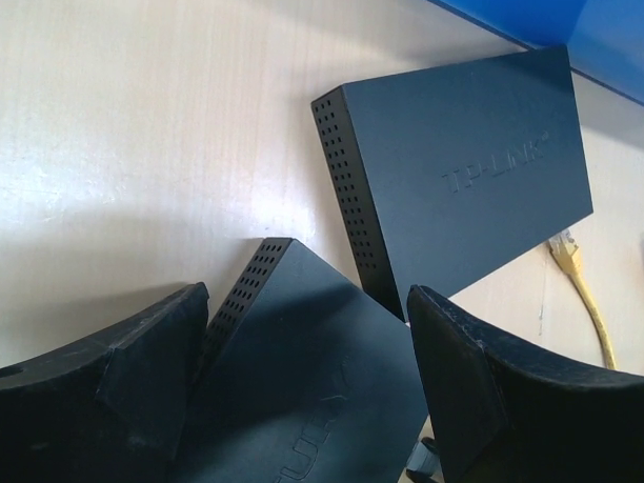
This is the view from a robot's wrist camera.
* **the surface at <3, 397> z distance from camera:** 55 millimetres
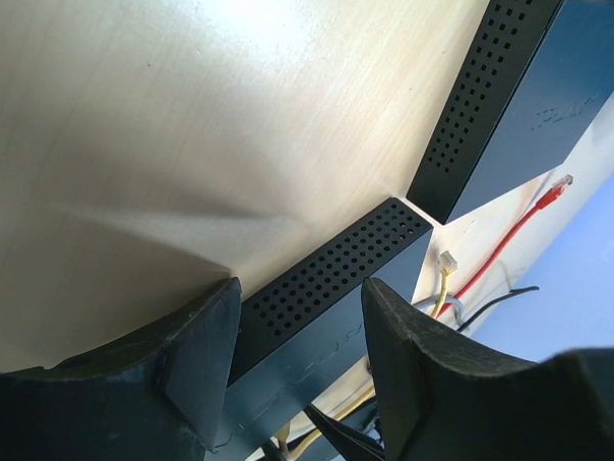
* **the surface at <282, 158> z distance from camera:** 126 millimetres
